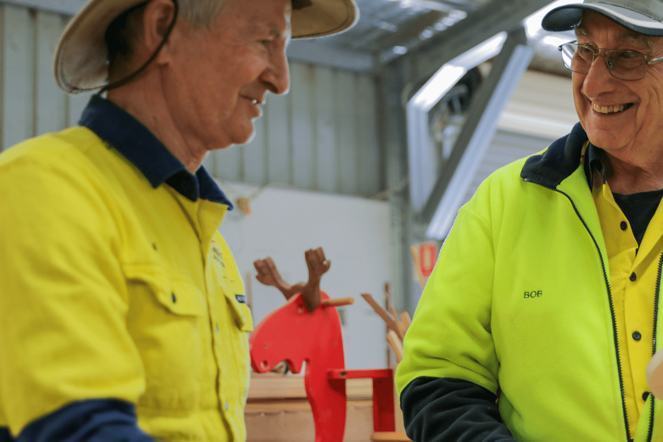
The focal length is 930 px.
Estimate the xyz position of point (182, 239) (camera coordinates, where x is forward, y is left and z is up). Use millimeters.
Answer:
(1241, 192, -24)

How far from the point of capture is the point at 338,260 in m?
7.16

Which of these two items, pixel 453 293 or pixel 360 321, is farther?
pixel 360 321

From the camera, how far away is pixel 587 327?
152 cm

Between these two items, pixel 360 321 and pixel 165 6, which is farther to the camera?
pixel 360 321

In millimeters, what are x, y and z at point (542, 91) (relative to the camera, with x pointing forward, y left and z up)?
(7175, -1645, 1008)

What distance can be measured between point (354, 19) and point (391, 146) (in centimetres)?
600

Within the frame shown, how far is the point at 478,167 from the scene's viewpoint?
7.09 metres

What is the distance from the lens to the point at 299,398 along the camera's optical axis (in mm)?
3544

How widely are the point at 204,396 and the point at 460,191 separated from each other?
19.5 feet

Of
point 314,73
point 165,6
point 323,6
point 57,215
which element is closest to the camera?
point 57,215

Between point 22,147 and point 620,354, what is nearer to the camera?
point 22,147

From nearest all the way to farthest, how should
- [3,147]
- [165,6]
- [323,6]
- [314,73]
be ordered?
1. [165,6]
2. [323,6]
3. [3,147]
4. [314,73]

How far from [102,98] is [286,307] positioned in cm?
236

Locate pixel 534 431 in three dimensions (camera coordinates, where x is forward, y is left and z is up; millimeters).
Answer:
(1521, -335, -349)

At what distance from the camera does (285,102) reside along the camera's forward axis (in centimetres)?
726

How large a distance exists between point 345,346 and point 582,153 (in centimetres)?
536

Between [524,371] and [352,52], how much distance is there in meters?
6.29

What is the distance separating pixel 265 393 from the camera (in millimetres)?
3433

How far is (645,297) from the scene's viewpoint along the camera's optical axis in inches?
60.2

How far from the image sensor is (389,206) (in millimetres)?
7483

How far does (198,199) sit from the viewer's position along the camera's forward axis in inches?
51.6

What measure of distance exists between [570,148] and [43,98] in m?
5.16
